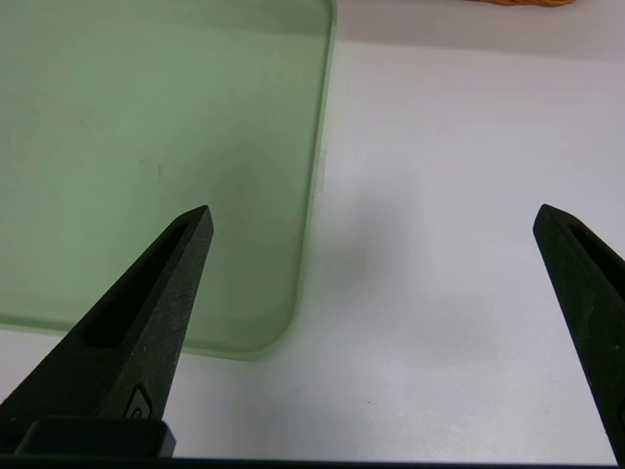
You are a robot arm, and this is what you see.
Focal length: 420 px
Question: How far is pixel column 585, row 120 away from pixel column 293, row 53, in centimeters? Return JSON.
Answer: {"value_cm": 21.0}

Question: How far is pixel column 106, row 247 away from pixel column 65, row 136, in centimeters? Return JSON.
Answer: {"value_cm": 8.9}

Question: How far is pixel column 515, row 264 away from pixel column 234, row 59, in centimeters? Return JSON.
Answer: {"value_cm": 24.1}

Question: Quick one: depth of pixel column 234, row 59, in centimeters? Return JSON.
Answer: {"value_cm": 31.0}

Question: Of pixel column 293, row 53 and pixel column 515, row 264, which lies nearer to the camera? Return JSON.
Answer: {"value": "pixel column 515, row 264"}

